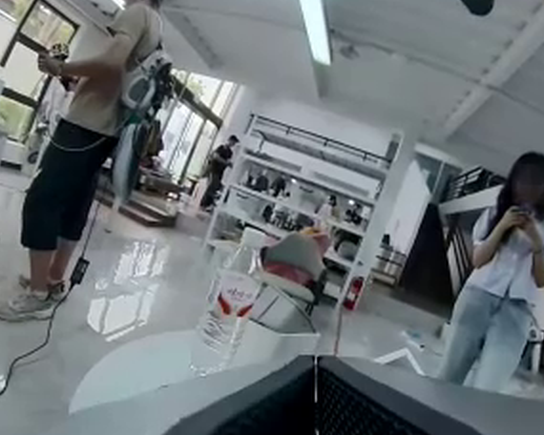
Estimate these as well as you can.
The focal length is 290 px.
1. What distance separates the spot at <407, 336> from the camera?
Approx. 301 cm
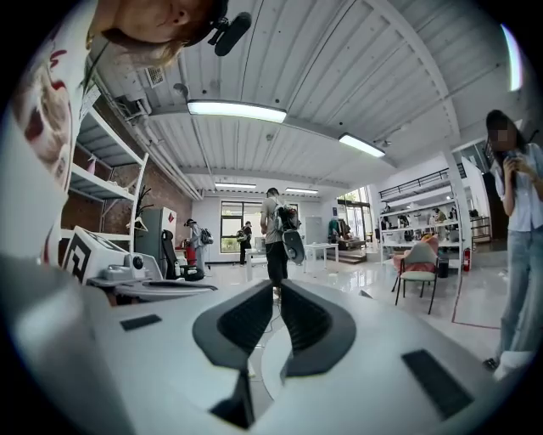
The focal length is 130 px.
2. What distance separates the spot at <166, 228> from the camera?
Approx. 177 cm
